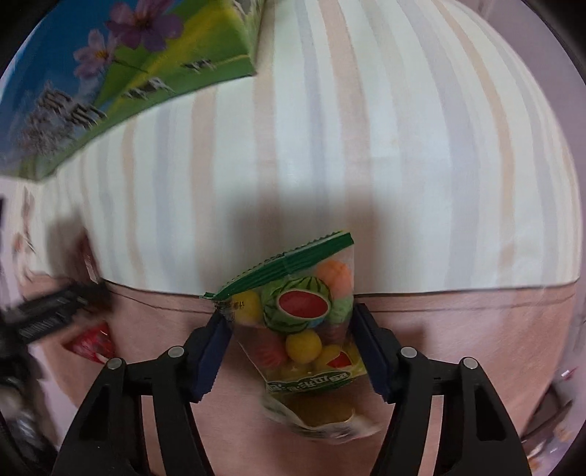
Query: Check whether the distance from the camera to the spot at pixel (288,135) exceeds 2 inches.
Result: Yes
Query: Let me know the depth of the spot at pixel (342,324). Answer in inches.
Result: Roughly 3.8 inches from the viewpoint.
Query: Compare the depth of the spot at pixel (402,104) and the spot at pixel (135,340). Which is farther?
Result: The spot at pixel (135,340), by depth.
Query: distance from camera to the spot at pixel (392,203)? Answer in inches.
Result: 3.8 inches, roughly.
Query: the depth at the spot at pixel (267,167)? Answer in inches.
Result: 4.1 inches from the camera.
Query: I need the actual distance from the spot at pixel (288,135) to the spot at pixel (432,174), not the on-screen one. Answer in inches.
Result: Best guess: 2.9 inches.
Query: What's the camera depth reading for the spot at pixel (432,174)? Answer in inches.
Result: The depth is 3.6 inches.
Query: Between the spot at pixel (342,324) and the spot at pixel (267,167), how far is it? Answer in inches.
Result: 3.2 inches
